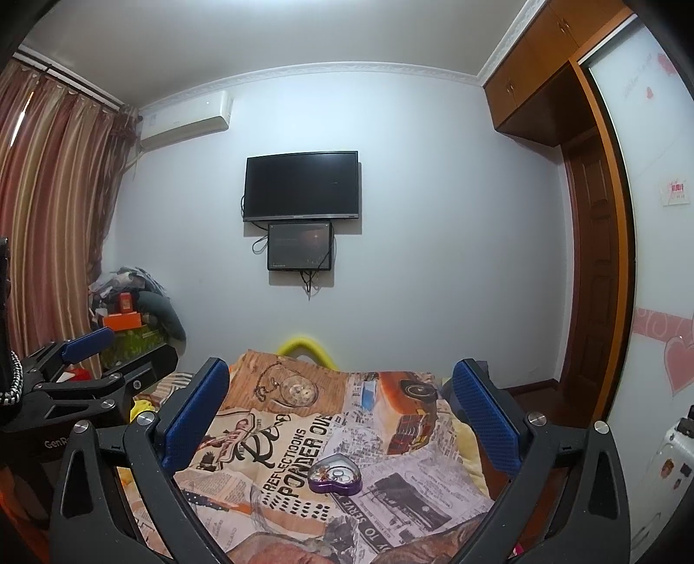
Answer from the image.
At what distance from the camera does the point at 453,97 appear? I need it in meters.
1.540 m.
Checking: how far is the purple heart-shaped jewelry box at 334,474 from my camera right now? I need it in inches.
16.7 in.
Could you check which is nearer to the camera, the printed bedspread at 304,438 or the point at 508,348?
The printed bedspread at 304,438.
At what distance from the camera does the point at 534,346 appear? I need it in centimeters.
165.2 cm.
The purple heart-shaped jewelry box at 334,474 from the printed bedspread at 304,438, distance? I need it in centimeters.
14.9 cm.
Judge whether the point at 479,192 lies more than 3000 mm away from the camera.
No.
